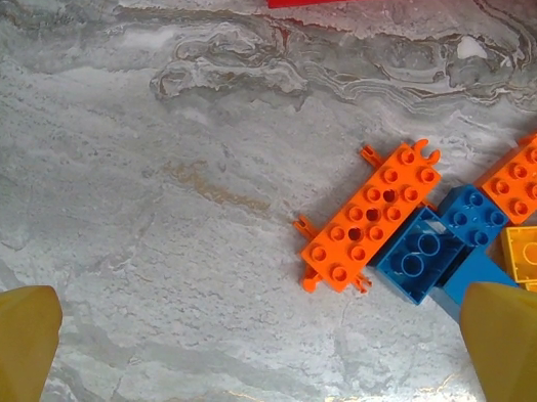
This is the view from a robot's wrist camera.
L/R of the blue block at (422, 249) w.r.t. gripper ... Right.
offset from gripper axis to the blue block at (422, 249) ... Right 3.8 in, down 3.1 in.
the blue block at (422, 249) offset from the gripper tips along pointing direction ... 4.8 in.
